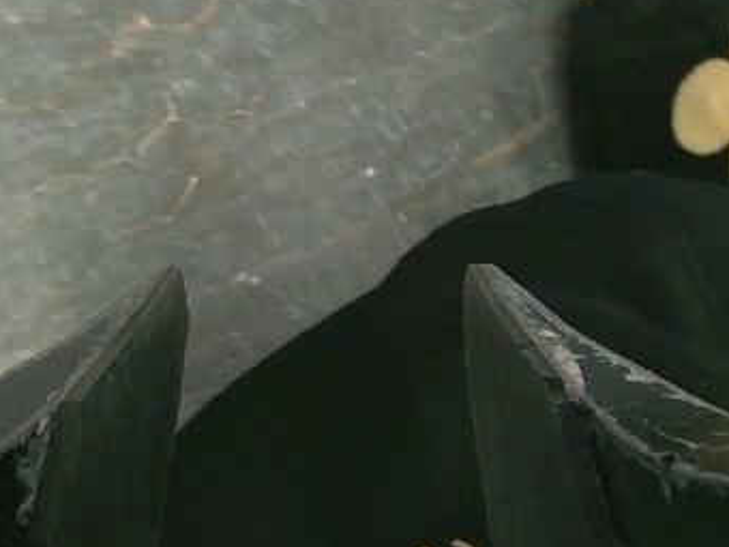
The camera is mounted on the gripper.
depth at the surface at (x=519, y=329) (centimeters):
11.1
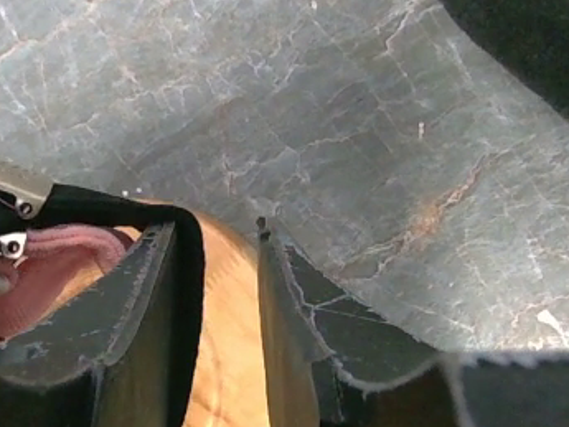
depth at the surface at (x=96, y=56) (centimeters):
30.5
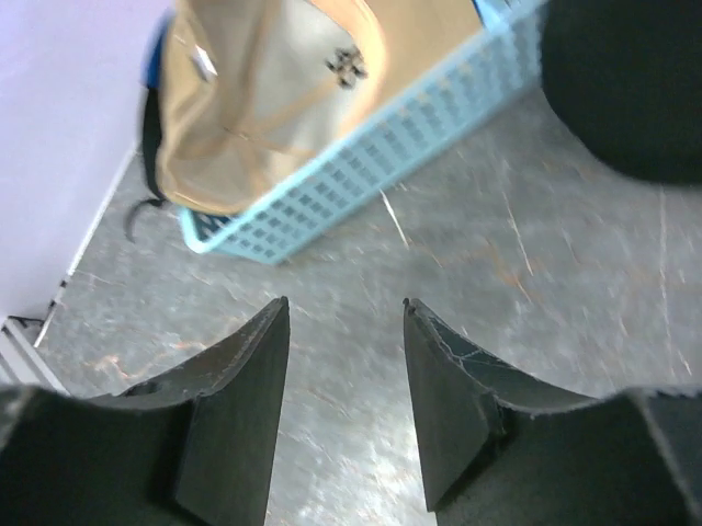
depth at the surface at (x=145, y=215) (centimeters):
48.7
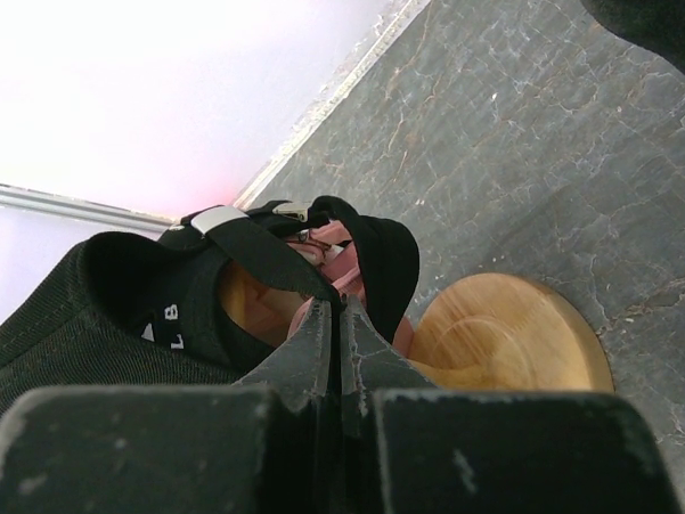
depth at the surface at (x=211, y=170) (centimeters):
78.1
